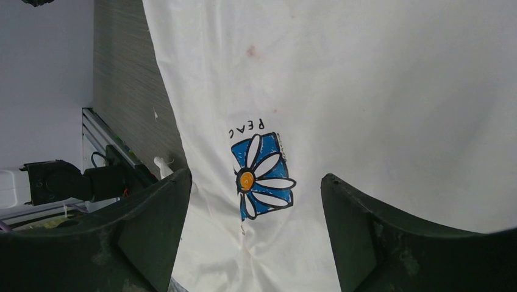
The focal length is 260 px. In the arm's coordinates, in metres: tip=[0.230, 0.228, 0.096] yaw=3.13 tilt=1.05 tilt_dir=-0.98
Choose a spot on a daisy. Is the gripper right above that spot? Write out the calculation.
Daisy: pixel (262, 176)
Spot straight below the gripper: (326, 162)
Gap right in the picture ≈ -0.057 m
Gap up in the picture ≈ -0.018 m
Picture right, in the arm's axes = (cos(yaw), sin(yaw)) = (cos(3.13), sin(3.13)) = (-1.000, 0.012)
Picture up, in the arm's axes = (-sin(yaw), cos(yaw)) = (-0.012, -1.000)
Move = gap right * picture right + gap up * picture up = -0.057 * (-1.000, 0.012) + (-0.018) * (-0.012, -1.000) = (0.057, 0.017) m
Target = tip + move = (0.230, 0.228) + (0.057, 0.017) = (0.287, 0.245) m
Length of the move = sqrt(0.057^2 + 0.017^2) = 0.059 m
Lined up (within 0.02 m)? 0.059 >= 0.02, so no
